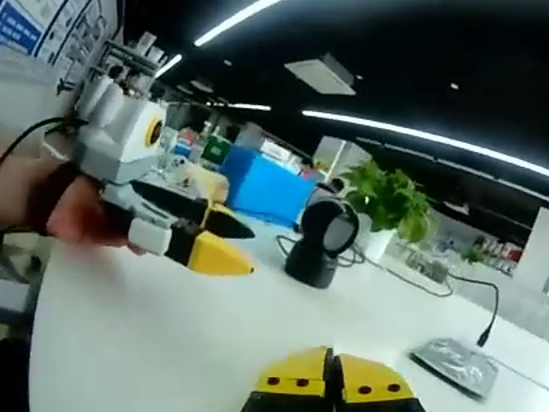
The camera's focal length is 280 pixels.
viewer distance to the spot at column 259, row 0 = 268cm
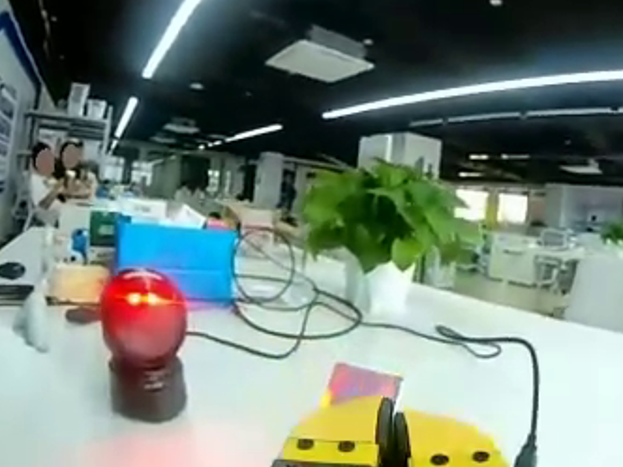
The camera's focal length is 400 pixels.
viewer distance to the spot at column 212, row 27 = 380cm
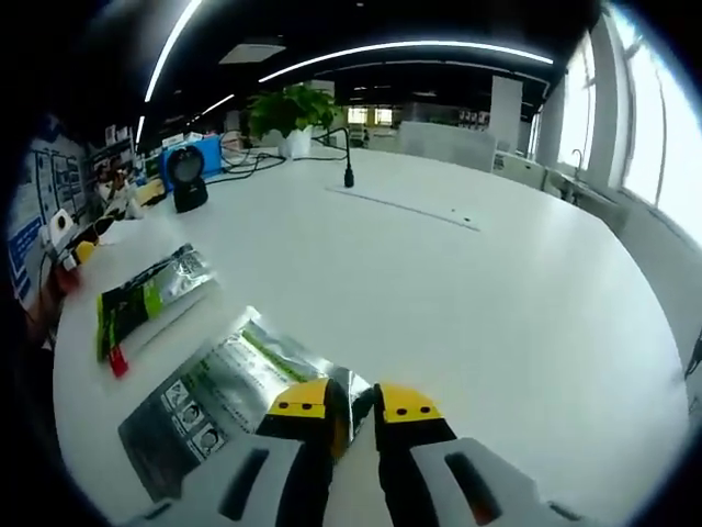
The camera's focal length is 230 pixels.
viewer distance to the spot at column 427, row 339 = 15cm
